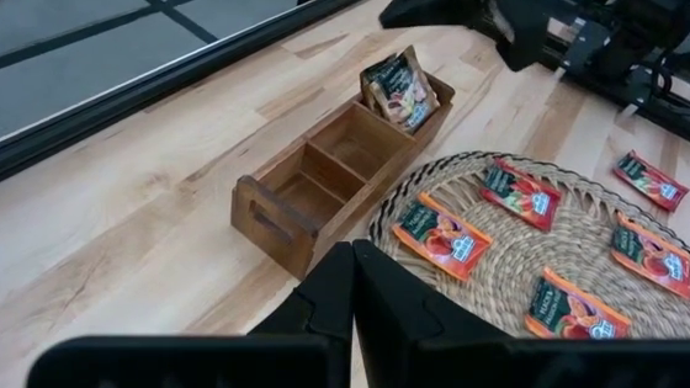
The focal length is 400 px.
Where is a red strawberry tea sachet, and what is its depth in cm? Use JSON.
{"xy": [521, 194], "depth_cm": 40.8}
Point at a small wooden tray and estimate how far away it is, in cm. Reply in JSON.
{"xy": [306, 197], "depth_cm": 35.8}
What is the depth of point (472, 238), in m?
0.361
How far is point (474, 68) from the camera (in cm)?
56.9
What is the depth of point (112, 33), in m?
1.819
